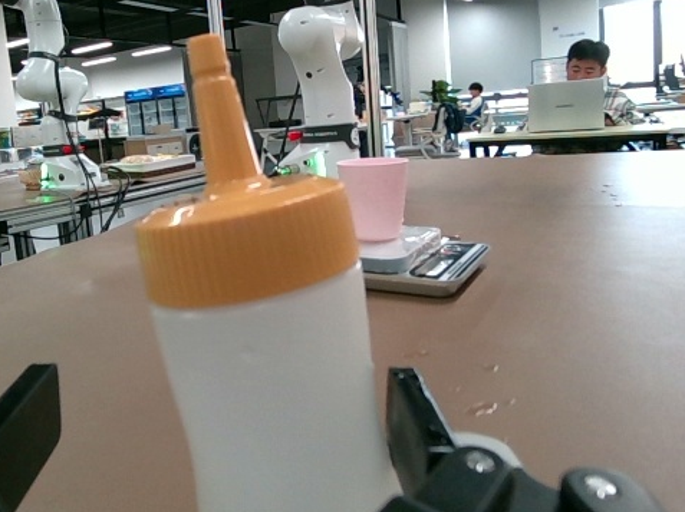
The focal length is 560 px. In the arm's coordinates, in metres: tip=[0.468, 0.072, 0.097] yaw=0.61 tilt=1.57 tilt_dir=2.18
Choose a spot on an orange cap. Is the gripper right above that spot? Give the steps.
Orange cap: pixel (257, 238)
Where the gripper would land: (227, 378)
Offset right in the image ≈ 0.014 m
Offset up in the image ≈ -0.036 m (measured in the arm's xy plane; from this camera angle, the point appears above the landing spot)
Image right, in the arm's axes = (cos(yaw), sin(yaw)) = (cos(0.61), sin(0.61)) = (0.820, 0.573)
Image up, in the arm's axes = (-sin(yaw), cos(yaw)) = (-0.573, 0.820)
Move = offset right × image right + offset up × image up = 0.014 × (0.820, 0.573) + (-0.036) × (-0.573, 0.820) = (0.032, -0.021) m
Goal = tip + move = (0.468, 0.072) + (0.032, -0.021) = (0.500, 0.051) m
Distance to move = √(0.032² + (-0.021)²) = 0.038 m
Lined up (within 0.02 m)? 0.038 ≥ 0.02, so no
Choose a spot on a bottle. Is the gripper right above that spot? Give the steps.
Bottle: pixel (252, 270)
Where the gripper would land: (227, 378)
Offset right in the image ≈ 0.012 m
Offset up in the image ≈ -0.037 m (measured in the arm's xy plane; from this camera angle, the point appears above the landing spot)
Image right, in the arm's axes = (cos(yaw), sin(yaw)) = (cos(0.61), sin(0.61)) = (0.820, 0.573)
Image up, in the arm's axes = (-sin(yaw), cos(yaw)) = (-0.573, 0.820)
Move = offset right × image right + offset up × image up = 0.012 × (0.820, 0.573) + (-0.037) × (-0.573, 0.820) = (0.031, -0.023) m
Goal = tip + move = (0.468, 0.072) + (0.031, -0.023) = (0.499, 0.049) m
Distance to move = √(0.031² + (-0.023)²) = 0.039 m
Lined up (within 0.02 m)? 0.039 ≥ 0.02, so no
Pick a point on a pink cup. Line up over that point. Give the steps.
Pink cup: pixel (376, 179)
Where the gripper would land: (227, 378)
Offset right in the image ≈ 0.128 m
Offset up in the image ≈ 0.406 m
Image right, in the arm's axes = (cos(yaw), sin(yaw)) = (cos(0.61), sin(0.61)) = (0.820, 0.573)
Image up, in the arm's axes = (-sin(yaw), cos(yaw)) = (-0.573, 0.820)
Move = offset right × image right + offset up × image up = 0.128 × (0.820, 0.573) + 0.406 × (-0.573, 0.820) = (-0.128, 0.406) m
Goal = tip + move = (0.468, 0.072) + (-0.128, 0.406) = (0.340, 0.478) m
Distance to move = √((-0.128)² + 0.406²) = 0.426 m
Lined up already (within 0.02 m)? 0.426 ≥ 0.02, so no
